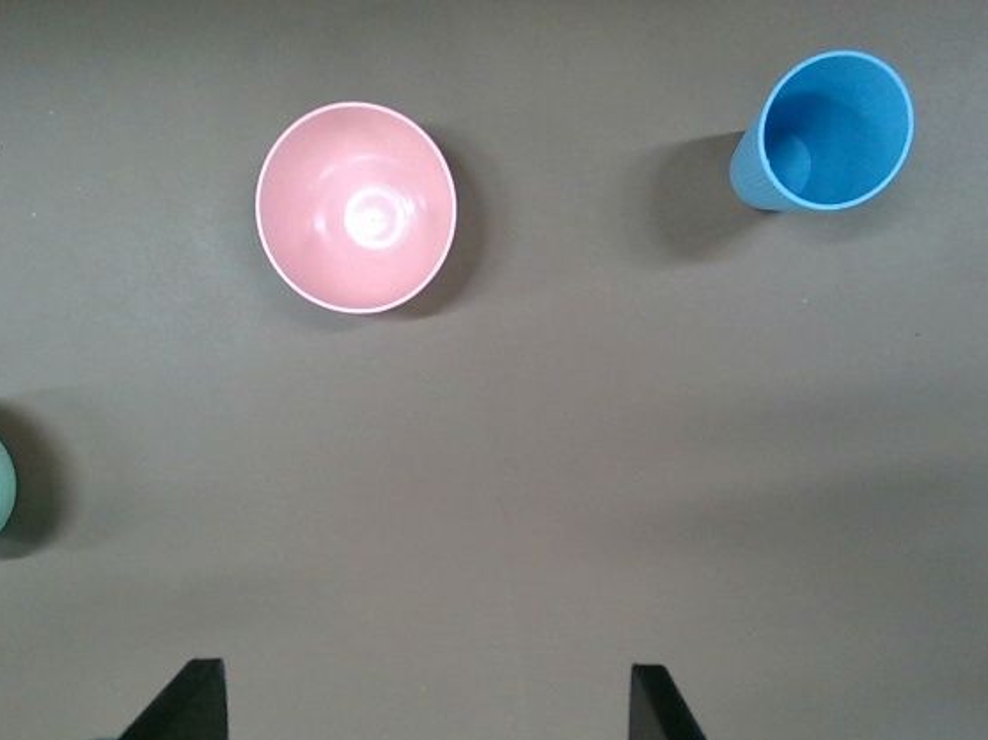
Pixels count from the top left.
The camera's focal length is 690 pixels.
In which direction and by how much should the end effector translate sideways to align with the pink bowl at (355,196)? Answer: 2.9 inches left
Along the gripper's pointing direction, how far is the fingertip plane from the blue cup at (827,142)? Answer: Approximately 12.1 inches
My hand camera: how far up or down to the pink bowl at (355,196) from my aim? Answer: 7.4 inches up
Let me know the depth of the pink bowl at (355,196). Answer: Approximately 19.3 inches
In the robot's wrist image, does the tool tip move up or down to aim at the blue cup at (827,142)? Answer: Up
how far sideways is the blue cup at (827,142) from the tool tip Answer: 9.5 inches right
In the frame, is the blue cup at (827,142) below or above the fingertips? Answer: Above
